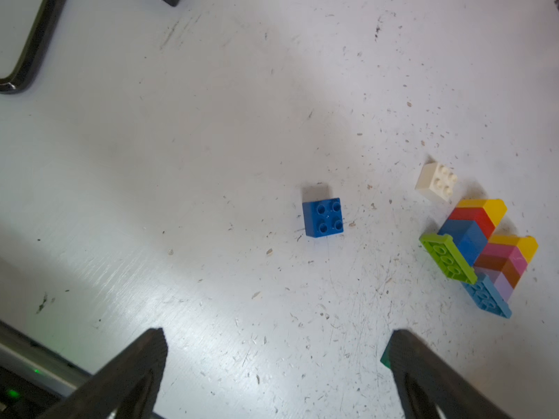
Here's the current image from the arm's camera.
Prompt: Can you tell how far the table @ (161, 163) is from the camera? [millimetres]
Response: 193 millimetres.

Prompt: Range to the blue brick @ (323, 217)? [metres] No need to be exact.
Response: 0.22 metres.

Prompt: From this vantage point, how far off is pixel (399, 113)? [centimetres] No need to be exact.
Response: 27 centimetres.

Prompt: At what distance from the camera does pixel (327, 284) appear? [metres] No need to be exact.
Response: 0.24 metres.

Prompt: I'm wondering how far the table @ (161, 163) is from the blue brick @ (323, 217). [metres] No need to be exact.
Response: 0.15 metres.

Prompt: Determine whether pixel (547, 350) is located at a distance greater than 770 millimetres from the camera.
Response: No.

